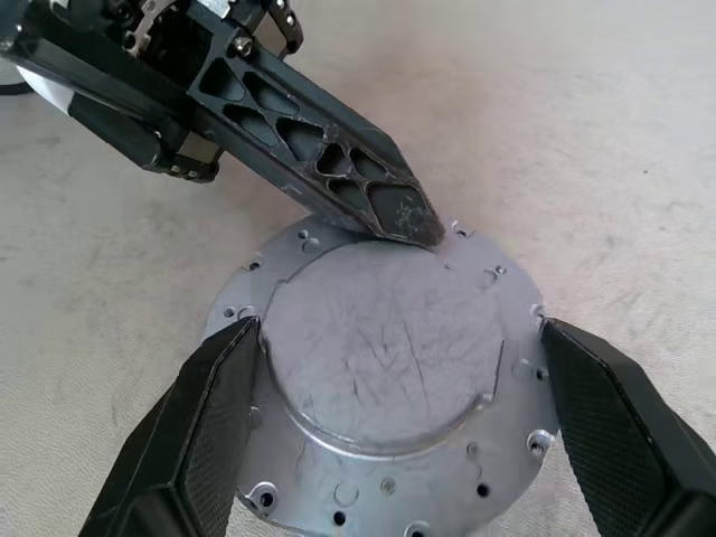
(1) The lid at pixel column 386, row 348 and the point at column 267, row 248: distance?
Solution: 0.043 m
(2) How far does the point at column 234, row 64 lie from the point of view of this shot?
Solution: 0.106 m
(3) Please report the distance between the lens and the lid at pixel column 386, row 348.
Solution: 0.101 m
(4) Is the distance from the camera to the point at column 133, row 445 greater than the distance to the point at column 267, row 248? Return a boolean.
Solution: False
